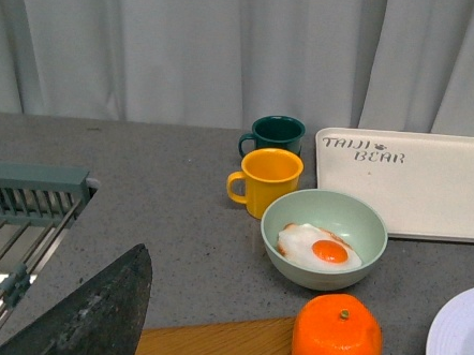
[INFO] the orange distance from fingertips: 24.8 cm
